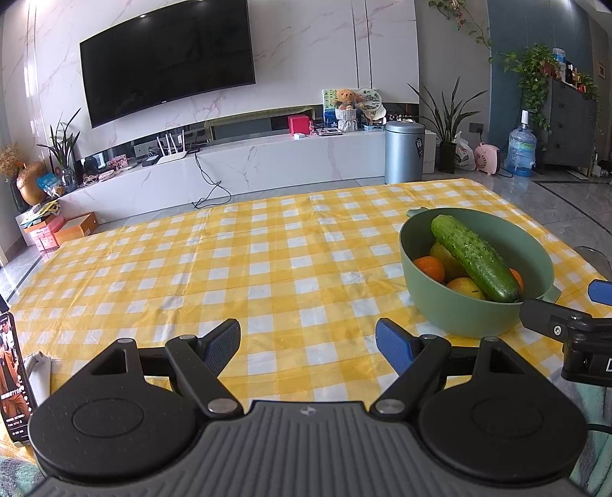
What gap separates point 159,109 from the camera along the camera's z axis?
159.6cm

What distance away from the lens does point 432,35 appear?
1548 mm

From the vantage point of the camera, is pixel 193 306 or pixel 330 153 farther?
pixel 330 153

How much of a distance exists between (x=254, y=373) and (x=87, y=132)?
7.566 feet

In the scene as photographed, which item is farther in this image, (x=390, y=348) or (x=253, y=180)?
(x=253, y=180)

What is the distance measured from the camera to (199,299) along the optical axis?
14.64 inches

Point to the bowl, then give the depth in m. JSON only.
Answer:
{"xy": [451, 313], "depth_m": 0.248}

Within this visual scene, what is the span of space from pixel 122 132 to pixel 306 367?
2158 mm

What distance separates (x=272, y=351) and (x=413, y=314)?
17.0 centimetres

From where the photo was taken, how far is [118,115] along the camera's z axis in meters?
1.467

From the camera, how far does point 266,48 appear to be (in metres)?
1.509

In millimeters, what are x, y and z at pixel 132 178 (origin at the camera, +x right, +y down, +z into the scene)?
(-1160, -510, 1586)

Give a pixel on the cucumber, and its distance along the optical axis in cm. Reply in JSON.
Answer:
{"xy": [474, 258], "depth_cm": 25.5}

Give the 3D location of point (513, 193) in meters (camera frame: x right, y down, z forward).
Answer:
(1.472, -0.442, 1.610)

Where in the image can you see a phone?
(13, 378)

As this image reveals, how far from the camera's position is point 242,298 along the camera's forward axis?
36.9 centimetres

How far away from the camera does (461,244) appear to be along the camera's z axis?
0.914 feet

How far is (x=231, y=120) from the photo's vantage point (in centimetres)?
177.7

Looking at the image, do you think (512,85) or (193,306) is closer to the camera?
(193,306)

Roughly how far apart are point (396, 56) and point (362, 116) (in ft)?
1.863
